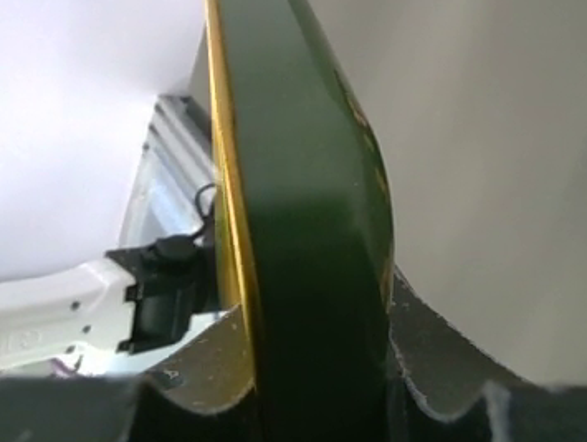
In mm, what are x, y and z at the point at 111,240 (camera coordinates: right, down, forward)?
(-254, 26, 945)

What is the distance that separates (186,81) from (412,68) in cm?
44.7

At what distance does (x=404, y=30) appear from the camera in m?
0.473

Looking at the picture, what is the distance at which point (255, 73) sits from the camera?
80 mm

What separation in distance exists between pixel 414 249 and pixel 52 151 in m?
0.530

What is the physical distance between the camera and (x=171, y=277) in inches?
21.50

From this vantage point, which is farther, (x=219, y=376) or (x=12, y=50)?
(x=12, y=50)

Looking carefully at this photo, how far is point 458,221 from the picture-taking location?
1.443 feet

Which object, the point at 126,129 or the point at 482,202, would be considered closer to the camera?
the point at 482,202

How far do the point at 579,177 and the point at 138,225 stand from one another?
65.8 cm

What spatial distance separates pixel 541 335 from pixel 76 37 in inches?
23.93

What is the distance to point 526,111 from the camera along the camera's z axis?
1.274ft

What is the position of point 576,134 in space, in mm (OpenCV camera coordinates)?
(165, -50, 361)

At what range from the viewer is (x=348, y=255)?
2.64 inches

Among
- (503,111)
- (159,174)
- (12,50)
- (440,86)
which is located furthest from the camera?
(159,174)

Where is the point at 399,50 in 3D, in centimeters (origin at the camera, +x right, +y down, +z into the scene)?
(8.0, -12.9, 47.9)

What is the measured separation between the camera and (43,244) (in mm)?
887

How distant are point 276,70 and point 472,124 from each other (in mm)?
368

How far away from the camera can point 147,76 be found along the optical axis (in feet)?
2.694

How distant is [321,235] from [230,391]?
0.063ft

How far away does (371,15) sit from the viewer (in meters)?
0.502

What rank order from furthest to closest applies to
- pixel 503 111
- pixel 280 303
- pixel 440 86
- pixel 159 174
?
pixel 159 174, pixel 440 86, pixel 503 111, pixel 280 303
